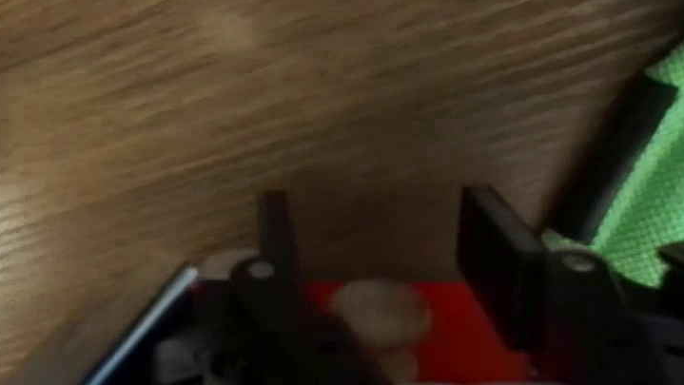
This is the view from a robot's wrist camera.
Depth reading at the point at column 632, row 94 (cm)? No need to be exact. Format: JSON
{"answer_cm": 20}

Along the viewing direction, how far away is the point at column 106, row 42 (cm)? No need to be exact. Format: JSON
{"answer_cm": 19}

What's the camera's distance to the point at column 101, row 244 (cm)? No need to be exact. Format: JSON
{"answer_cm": 22}

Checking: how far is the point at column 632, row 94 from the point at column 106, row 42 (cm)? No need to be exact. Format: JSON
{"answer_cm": 15}

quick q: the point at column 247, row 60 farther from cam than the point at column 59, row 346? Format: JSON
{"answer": true}

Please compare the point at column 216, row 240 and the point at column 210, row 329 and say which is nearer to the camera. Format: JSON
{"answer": "point at column 210, row 329"}

